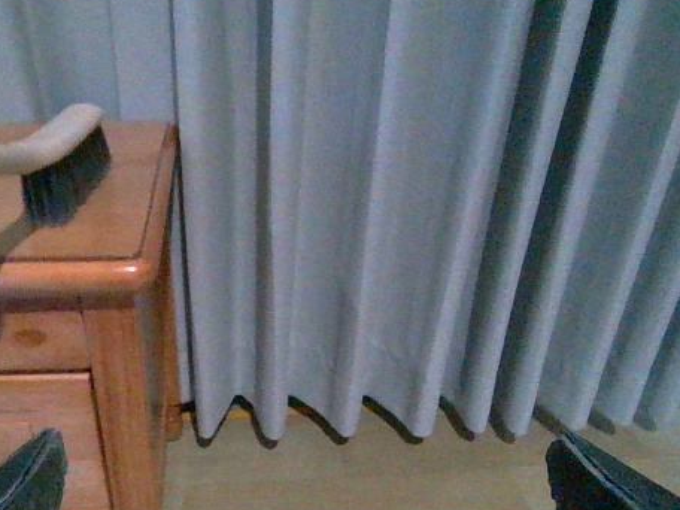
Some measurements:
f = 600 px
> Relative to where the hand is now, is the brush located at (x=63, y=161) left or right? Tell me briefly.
Easy: left.
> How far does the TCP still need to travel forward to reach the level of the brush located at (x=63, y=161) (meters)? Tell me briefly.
Around 0.412 m forward.
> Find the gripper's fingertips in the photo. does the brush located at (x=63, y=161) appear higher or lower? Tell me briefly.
The brush located at (x=63, y=161) is higher in the photo.
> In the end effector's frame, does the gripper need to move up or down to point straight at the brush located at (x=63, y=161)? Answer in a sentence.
It's down.
